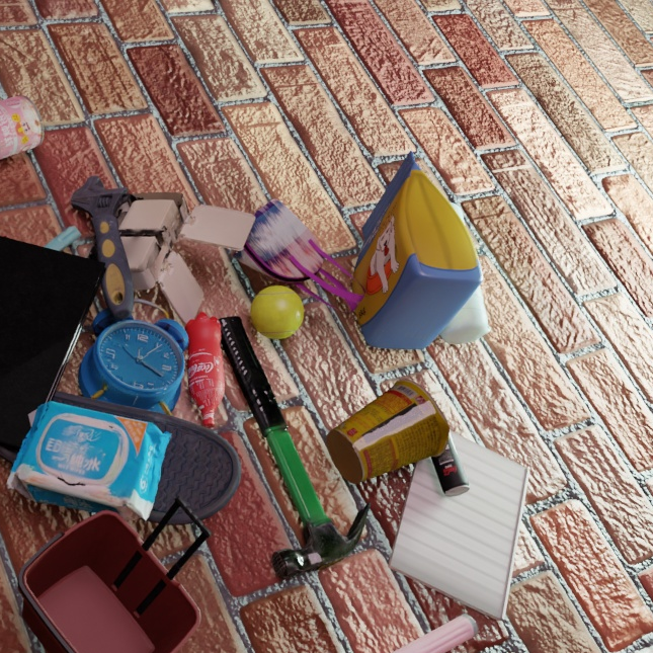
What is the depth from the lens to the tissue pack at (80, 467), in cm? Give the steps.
Edges: (20, 446), (160, 478)
Physical span across the view ≈ 13.7 cm
Apparent span = √((160 − 20)² + (478 − 446)²) = 144 px
Focal length ≈ 930 px
Distance = focal length × physical span / apparent span = 930 × 13.7 / 144 = 88.5 cm
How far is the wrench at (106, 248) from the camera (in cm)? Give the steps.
Edges: (85, 182), (132, 317)
Physical span across the view ≈ 16.8 cm
Apparent span = √((132 − 85)² + (317 − 182)²) = 143 px
Distance = focal length × physical span / apparent span = 930 × 16.8 / 143 = 109.3 cm
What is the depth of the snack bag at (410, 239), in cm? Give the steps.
Edges: (410, 153), (410, 350)
Physical span across the view ≈ 25.1 cm
Apparent span = 350 − 153 = 197 px
Distance = focal length × physical span / apparent span = 930 × 25.1 / 197 = 118.5 cm
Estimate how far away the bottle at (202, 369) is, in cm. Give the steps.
Edges: (201, 312), (209, 427)
Physical span across the view ≈ 13.3 cm
Apparent span = √((209 − 201)² + (427 − 312)²) = 115 px
Distance = focal length × physical span / apparent span = 930 × 13.3 / 115 = 107.6 cm
